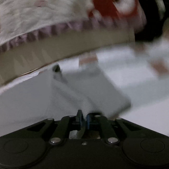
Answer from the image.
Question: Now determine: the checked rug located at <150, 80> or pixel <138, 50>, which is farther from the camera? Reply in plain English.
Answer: Pixel <138, 50> is deeper.

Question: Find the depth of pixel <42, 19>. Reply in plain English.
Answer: It's about 274 mm away.

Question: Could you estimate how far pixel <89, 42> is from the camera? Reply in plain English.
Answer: It's about 357 mm away.

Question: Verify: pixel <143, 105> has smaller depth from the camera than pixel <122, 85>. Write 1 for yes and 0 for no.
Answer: 1

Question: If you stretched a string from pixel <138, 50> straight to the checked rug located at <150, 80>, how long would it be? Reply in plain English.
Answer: That's roughly 215 mm.

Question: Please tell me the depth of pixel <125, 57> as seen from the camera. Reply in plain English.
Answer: About 314 mm from the camera.

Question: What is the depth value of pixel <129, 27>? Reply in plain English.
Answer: I'd estimate 273 mm.

